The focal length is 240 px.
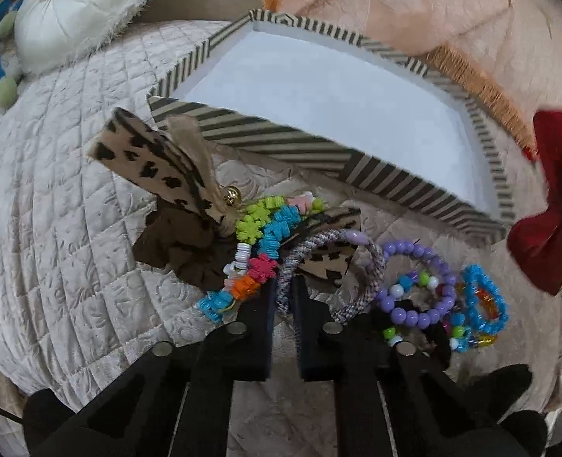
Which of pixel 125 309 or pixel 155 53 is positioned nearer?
pixel 125 309

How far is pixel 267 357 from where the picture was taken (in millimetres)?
68

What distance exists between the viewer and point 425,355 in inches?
2.41

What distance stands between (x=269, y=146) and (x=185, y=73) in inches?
4.33

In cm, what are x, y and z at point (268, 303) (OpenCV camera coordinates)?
(-0.5, 3.1, 9.5)

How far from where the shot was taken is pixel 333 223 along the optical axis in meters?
0.12

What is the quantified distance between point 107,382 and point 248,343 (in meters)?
0.10

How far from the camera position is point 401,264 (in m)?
0.15

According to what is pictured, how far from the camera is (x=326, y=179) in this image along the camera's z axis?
16.3cm

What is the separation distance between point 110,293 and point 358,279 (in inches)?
5.88

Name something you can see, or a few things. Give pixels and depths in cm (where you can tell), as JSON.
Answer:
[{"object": "multicoloured bracelet", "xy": [261, 244]}, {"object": "striped tray", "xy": [285, 142], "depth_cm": 14.2}, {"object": "woven hair tie", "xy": [362, 298]}]

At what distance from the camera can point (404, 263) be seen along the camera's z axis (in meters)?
0.15

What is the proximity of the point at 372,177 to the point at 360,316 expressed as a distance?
87 mm

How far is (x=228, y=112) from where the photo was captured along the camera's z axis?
130mm

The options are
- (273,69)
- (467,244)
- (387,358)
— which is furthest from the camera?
(273,69)

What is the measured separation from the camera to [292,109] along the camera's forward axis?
0.18m

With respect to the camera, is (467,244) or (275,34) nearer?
(467,244)

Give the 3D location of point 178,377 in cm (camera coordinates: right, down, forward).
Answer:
(-3.4, 4.9, 6.3)
